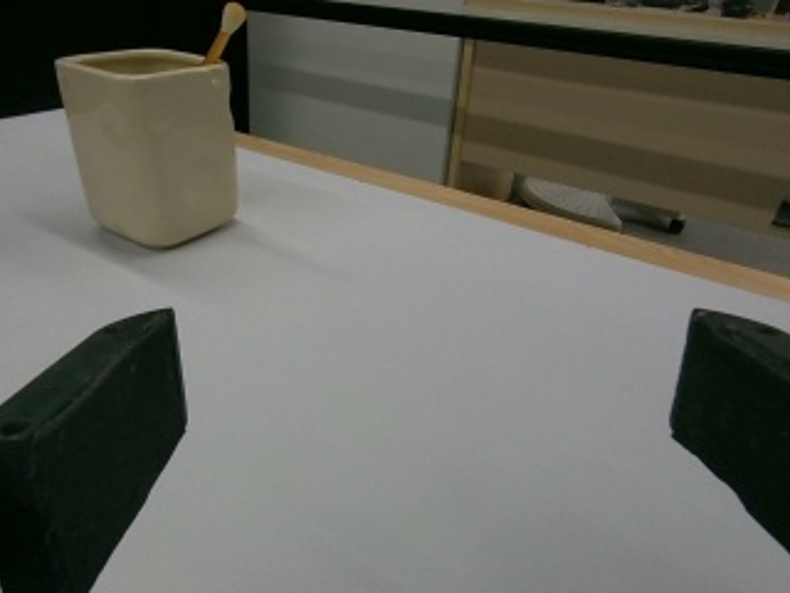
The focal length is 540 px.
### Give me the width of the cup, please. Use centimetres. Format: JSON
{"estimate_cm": 9.4}

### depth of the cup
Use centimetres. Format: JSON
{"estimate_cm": 30.4}

